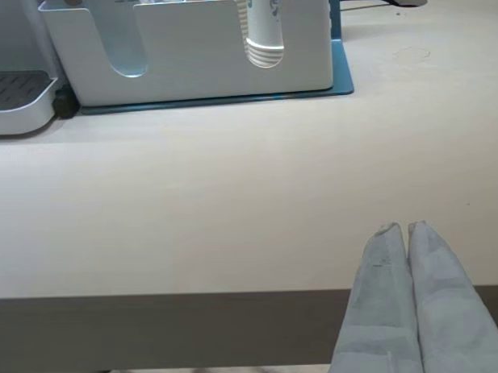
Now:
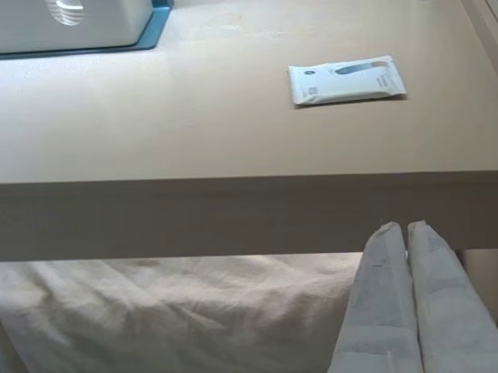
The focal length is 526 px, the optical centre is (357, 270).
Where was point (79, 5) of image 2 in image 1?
[280, 45]
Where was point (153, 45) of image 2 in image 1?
[351, 89]
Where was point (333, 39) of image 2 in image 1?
out of view
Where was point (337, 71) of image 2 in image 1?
out of view
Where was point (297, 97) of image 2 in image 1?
out of view
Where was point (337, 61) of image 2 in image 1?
out of view
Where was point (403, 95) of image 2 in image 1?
out of view
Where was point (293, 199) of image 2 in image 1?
out of view
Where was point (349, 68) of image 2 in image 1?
out of view
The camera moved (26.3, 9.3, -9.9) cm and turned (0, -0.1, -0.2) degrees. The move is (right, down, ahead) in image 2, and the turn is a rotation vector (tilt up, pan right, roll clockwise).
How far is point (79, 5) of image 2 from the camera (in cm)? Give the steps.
Same point in image 1: (280, 45)
Lens distortion: small
With the camera's turn undone = (280, 45) rotated by (0, 0.1, 0.2) degrees = (282, 45)
Parallax in x = 282 − 79 = 203 px
Pixels from centre = 282 − 357 = -75 px
Depth = (focal length × move right − pixels from centre × move ahead) ÷ parallax = (526 × 26.3 − (-75) × (-9.9)) ÷ 203 = (13833.8 − 742.5) ÷ 203 = 13091.3 ÷ 203 = 64.5 cm
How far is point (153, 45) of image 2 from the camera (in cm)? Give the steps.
Same point in image 1: (351, 89)
Lens distortion: small
With the camera's turn undone = (351, 89) rotated by (0, 0.1, 0.2) degrees = (353, 89)
Parallax in x = 353 − 153 = 200 px
Pixels from centre = 353 − 357 = -4 px
Depth = (focal length × move right − pixels from centre × move ahead) ÷ parallax = (526 × 26.3 − (-4) × (-9.9)) ÷ 200 = (13833.8 − 39.6) ÷ 200 = 13794.2 ÷ 200 = 69.0 cm
